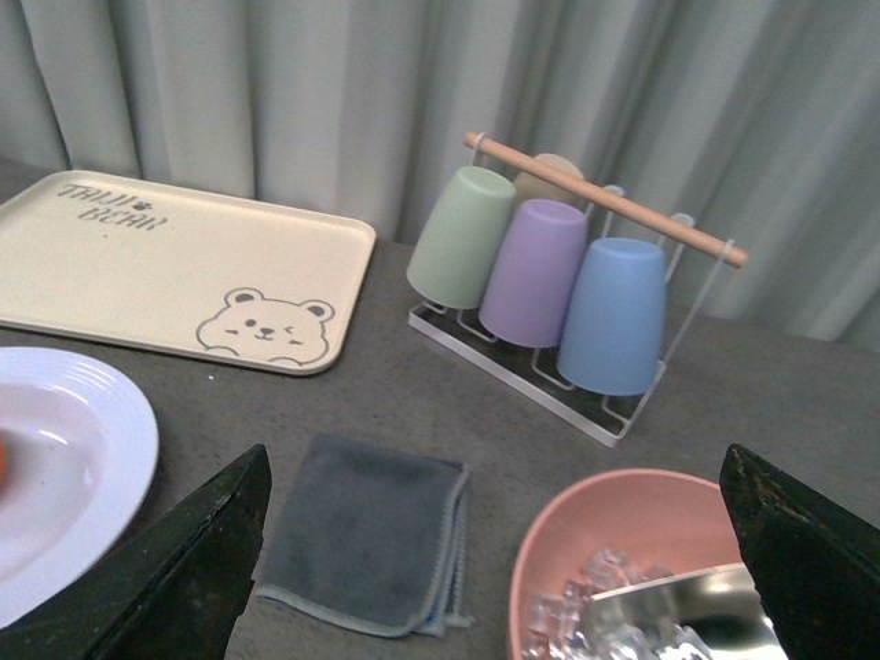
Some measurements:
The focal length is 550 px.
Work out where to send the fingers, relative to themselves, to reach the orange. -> 304 mm left; 189 mm down; 198 mm forward
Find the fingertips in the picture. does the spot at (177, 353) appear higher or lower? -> higher
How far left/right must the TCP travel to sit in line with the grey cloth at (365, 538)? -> 58 mm left
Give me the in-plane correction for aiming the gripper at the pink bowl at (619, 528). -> 103 mm right; 205 mm down
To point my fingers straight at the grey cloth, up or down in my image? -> down
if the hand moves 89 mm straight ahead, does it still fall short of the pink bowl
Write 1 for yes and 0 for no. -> 1
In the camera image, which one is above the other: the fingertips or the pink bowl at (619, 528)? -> the fingertips
